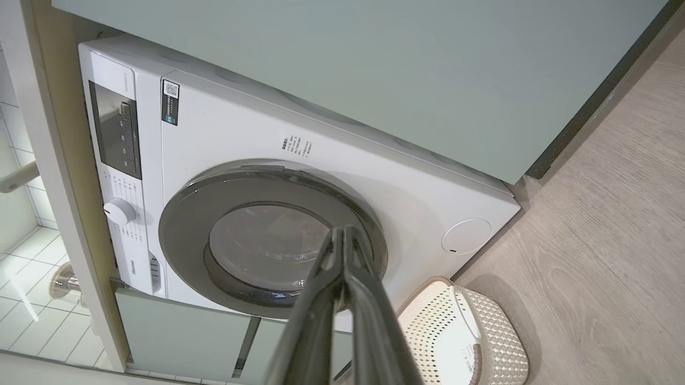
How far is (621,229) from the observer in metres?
0.393

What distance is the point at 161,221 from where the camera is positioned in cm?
50.6

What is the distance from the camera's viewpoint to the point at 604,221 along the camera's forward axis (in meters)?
0.418

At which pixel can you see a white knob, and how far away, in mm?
[119, 211], 519 mm

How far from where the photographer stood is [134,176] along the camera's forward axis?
1.609 ft

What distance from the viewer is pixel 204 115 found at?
1.328ft

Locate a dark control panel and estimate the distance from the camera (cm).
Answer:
(114, 131), 44.1 cm

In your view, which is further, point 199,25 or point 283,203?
point 283,203

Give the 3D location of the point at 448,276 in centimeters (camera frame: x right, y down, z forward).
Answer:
(27.6, 21.4, 67.5)

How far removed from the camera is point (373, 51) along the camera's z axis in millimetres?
365

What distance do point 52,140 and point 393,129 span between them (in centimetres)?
57.0

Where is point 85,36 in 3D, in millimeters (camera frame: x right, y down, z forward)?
(-407, -251, 387)

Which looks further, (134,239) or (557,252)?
(134,239)

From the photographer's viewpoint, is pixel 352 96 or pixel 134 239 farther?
pixel 134 239

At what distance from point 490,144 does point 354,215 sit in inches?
10.83

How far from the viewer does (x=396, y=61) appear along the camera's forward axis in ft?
1.226

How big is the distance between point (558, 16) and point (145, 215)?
31.82 inches

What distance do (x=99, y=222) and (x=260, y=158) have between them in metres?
0.430

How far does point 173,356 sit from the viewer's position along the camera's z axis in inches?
34.96
